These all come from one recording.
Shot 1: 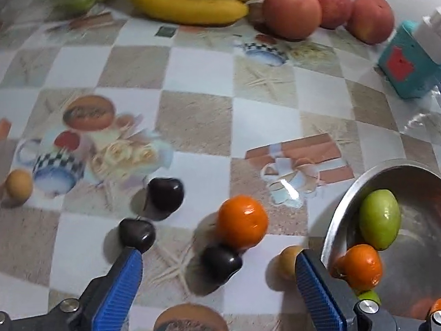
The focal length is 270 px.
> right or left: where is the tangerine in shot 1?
Right.
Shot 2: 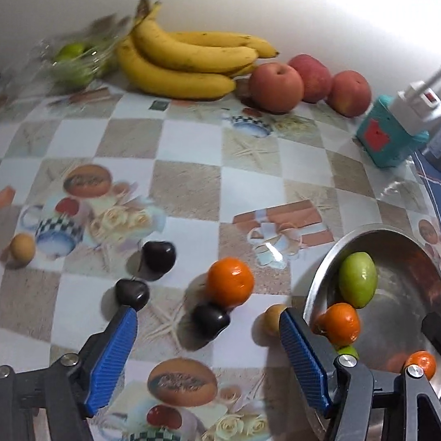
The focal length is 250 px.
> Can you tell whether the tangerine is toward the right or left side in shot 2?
Right.
